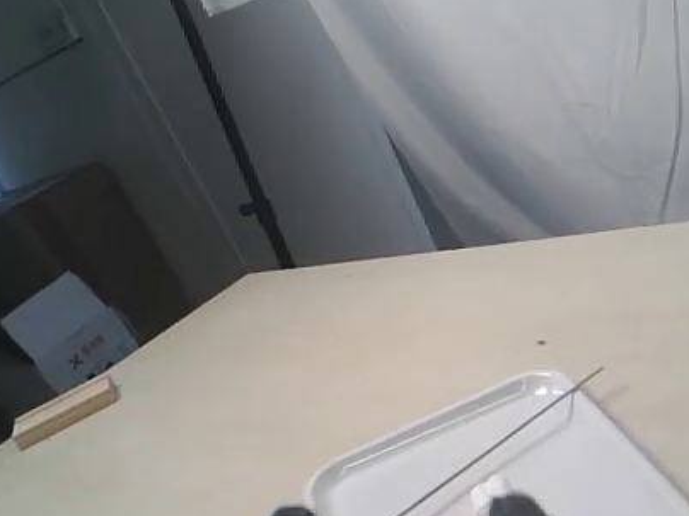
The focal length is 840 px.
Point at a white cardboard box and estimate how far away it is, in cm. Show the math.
Location: (65, 329)
Opposite edges: (33, 360), (107, 305)
Size in the image = sqrt((107 - 33)**2 + (360 - 305)**2) = 92 px
True size ~ 19.6 cm
Distance from the camera = focal length * true size / size in the image = 840 * 19.6 / 92 = 179.0 cm
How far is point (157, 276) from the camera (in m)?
2.13
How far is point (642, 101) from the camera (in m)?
0.85
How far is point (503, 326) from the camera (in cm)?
69.7
